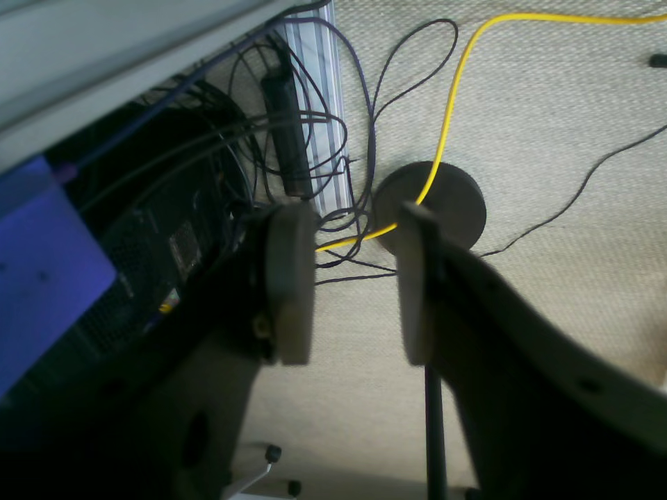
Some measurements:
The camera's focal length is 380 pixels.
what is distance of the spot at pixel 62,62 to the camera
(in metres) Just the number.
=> 0.145
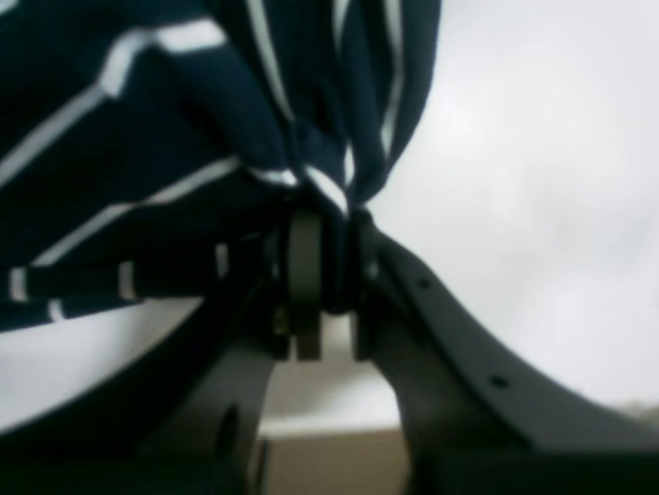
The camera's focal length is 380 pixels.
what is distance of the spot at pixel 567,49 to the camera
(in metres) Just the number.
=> 0.101
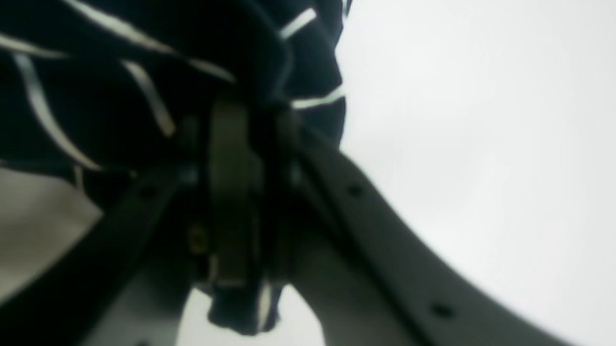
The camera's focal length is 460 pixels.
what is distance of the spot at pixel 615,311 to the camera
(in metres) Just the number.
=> 0.264
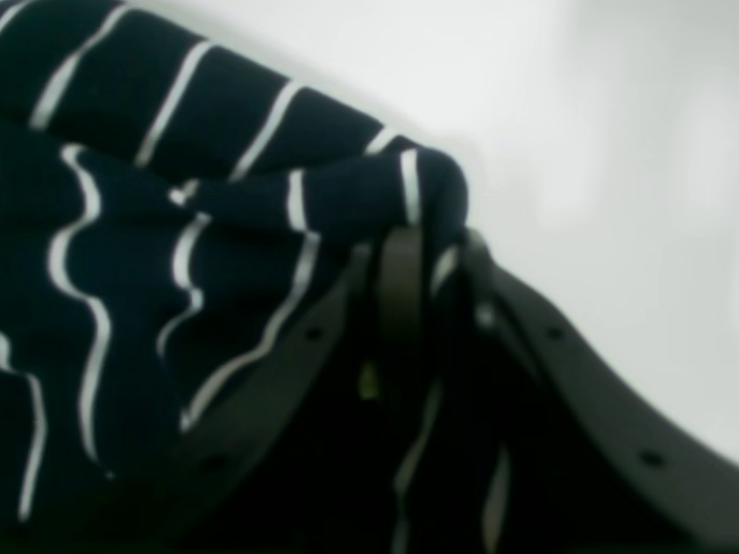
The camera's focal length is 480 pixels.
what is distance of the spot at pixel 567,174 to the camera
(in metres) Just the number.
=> 0.108
